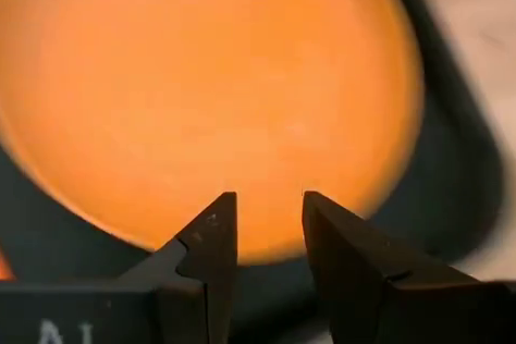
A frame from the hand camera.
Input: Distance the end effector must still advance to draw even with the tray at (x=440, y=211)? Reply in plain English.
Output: It's 5.1 in.
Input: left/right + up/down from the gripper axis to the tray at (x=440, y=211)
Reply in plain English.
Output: Go 5.4 in right and 2.9 in down.
